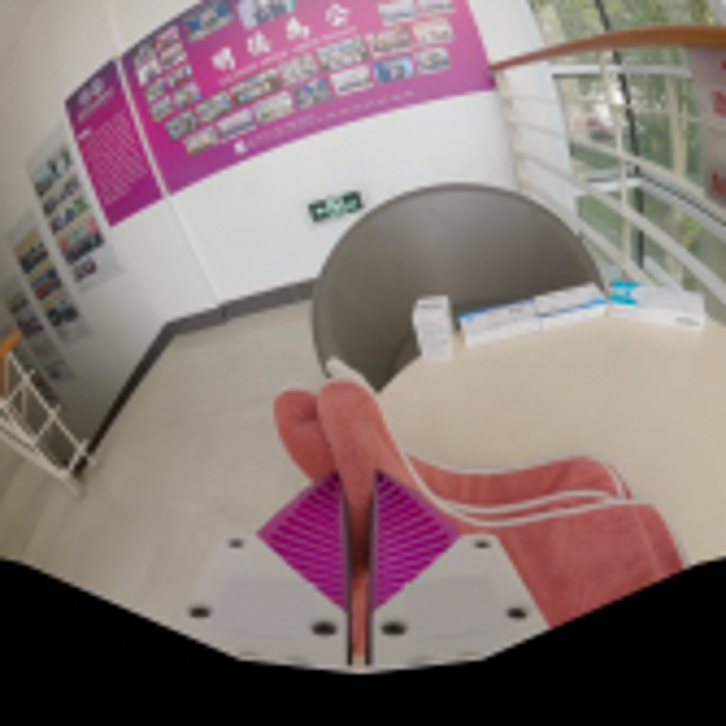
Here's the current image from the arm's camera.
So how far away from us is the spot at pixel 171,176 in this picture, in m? ~2.120 m
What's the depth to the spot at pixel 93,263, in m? ~2.554 m
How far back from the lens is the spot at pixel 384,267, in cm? ~108.4 cm
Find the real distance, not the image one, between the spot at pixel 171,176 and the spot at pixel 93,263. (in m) ~1.172 m
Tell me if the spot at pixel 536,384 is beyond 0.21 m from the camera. yep
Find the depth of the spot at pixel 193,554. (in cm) ~121.8 cm
